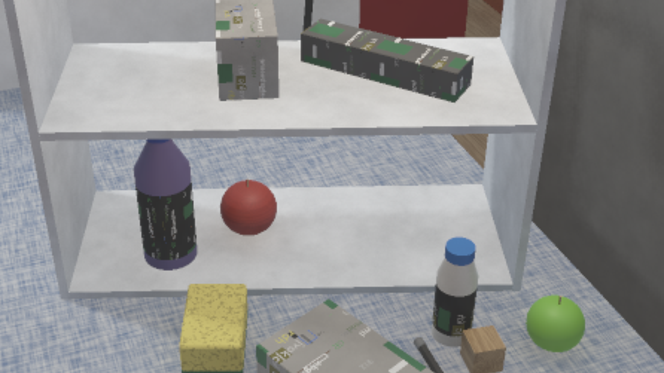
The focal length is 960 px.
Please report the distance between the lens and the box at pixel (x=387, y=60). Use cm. 101.6
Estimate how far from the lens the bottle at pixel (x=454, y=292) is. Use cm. 98.0
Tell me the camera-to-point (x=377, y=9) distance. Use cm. 244.4
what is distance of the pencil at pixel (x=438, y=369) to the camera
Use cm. 98.3
